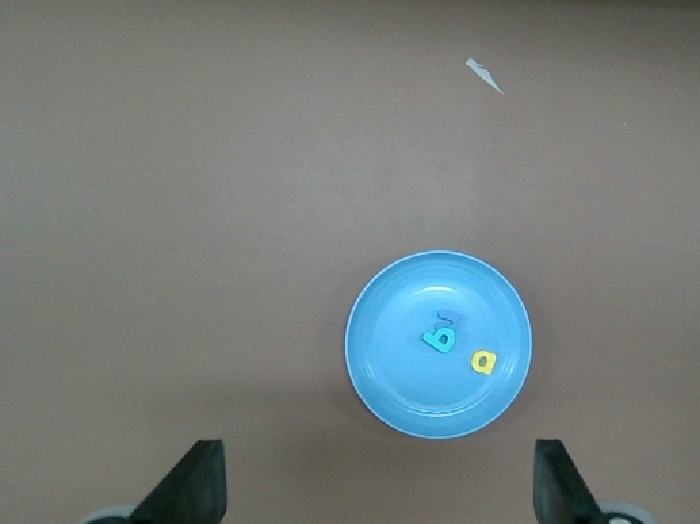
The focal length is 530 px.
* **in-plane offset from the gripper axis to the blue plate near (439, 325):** 1.4 inches to the right, 2.0 inches down
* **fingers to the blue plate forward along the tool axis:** 15.9 inches
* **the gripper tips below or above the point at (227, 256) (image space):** below
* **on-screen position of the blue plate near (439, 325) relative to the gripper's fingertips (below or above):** above
